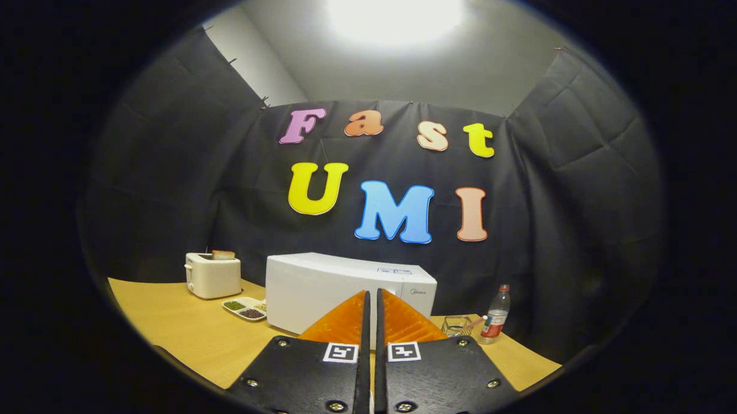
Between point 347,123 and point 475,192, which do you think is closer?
point 475,192

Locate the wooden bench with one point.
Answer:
(183, 325)

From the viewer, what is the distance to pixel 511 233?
0.750 metres

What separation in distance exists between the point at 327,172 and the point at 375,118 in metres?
0.488

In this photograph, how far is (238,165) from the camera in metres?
1.003

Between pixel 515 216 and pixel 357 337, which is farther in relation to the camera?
pixel 515 216

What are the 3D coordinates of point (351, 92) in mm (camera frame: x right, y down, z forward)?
(-230, -1693, 2147)

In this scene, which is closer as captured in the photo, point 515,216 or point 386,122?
point 515,216

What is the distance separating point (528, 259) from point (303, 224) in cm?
108.2

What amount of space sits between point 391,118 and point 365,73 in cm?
140.5

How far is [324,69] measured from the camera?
1.784 metres

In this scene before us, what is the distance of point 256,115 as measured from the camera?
113.8cm

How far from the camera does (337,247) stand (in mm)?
840

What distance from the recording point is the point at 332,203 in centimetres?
90.8

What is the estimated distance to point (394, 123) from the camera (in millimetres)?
1058

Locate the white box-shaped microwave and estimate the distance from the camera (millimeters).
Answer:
(345, 289), 373 millimeters

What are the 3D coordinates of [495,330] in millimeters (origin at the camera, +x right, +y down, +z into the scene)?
(319, 359, 323)

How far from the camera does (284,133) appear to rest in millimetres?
1081

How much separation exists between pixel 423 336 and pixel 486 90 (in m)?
2.584
